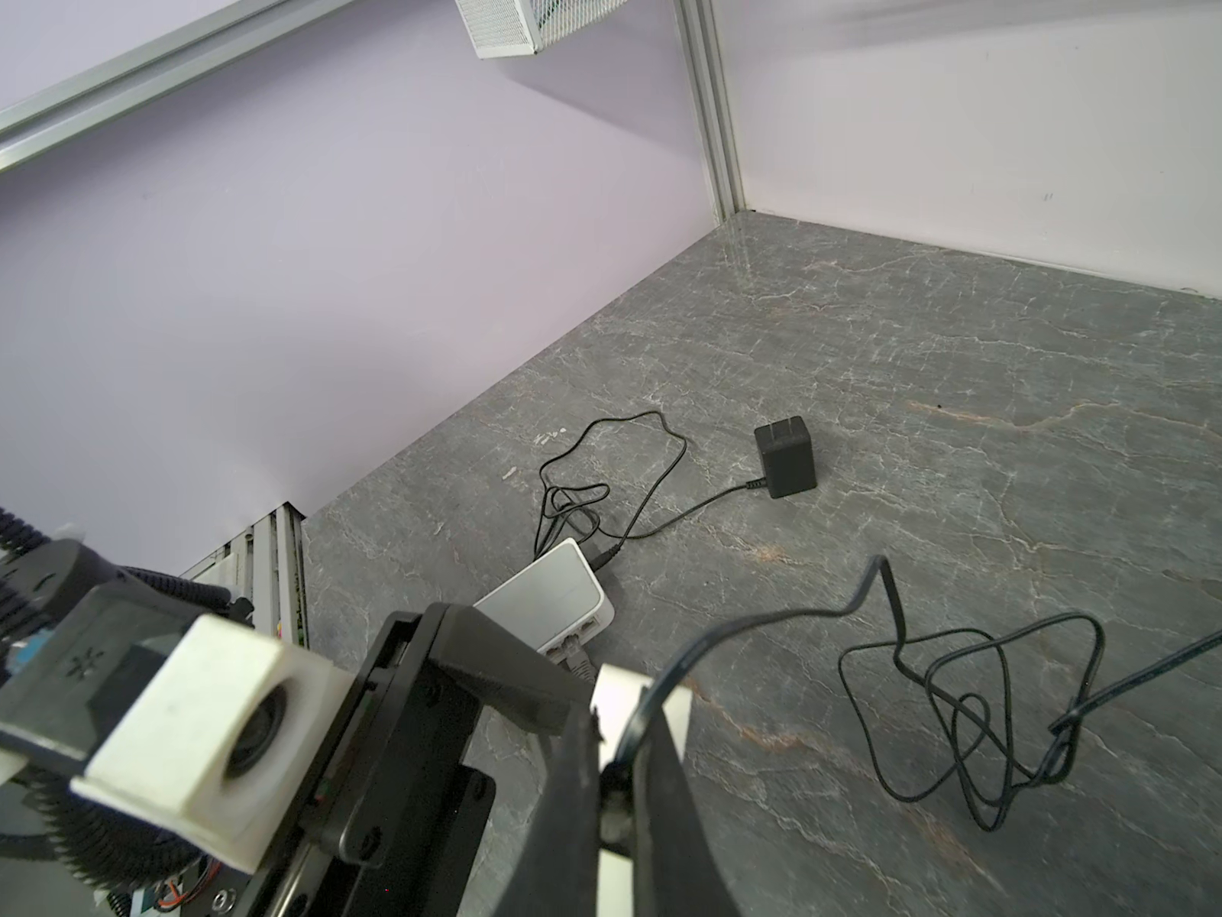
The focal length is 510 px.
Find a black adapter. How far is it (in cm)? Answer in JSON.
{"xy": [783, 441], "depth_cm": 36.1}
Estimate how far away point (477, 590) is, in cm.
43.5
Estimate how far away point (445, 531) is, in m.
0.503
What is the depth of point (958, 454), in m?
0.361
